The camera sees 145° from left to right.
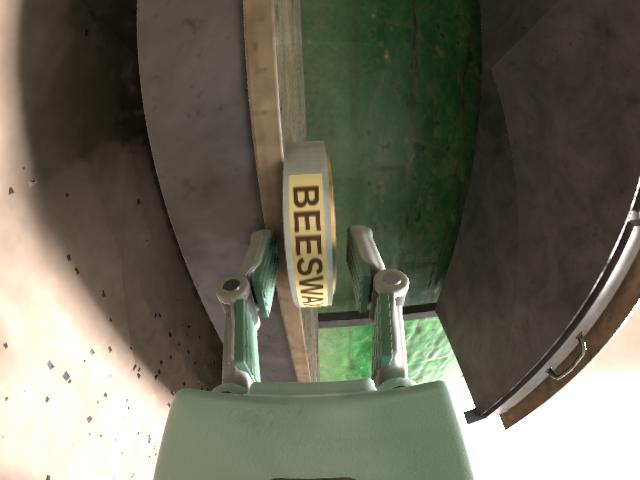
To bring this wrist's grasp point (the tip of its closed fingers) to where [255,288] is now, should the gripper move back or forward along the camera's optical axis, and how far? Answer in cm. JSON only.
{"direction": "back", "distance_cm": 3.0}

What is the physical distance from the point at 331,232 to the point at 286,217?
0.022 m

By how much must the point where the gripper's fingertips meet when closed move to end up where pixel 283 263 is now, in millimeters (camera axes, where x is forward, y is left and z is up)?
(28, 20, -5)

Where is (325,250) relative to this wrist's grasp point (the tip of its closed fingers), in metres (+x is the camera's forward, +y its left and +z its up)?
(-0.017, -0.007, 0.006)

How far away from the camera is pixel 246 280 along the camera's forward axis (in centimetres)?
10.3

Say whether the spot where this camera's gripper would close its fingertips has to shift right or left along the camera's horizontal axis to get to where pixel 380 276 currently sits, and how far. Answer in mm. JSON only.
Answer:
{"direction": "right", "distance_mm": 29}

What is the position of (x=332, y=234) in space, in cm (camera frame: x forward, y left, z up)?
(12.2, -0.6, 0.3)

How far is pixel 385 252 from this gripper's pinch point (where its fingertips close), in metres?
0.767

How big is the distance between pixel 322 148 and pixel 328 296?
81 mm

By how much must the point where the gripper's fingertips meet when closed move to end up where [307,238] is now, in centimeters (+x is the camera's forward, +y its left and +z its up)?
(-1.9, 0.2, 1.1)

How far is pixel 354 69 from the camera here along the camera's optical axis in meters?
0.554

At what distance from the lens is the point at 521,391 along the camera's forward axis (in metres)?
0.408

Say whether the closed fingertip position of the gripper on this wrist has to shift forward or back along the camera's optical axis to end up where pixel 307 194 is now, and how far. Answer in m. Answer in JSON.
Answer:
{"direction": "back", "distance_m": 0.019}

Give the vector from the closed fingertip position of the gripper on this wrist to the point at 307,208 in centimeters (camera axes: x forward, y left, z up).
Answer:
(-2.0, 0.1, 2.5)

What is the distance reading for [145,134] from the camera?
1.002 feet

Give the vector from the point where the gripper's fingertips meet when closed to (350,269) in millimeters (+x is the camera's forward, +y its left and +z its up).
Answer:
(3, -21, -6)

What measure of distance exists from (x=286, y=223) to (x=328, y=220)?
1.9cm

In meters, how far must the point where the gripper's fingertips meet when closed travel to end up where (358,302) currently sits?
0.035

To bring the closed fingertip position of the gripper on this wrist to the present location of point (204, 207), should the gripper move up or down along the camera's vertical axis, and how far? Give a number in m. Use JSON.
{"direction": "up", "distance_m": 0.031}

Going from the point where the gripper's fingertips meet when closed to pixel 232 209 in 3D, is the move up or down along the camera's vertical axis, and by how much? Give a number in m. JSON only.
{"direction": "up", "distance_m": 0.030}
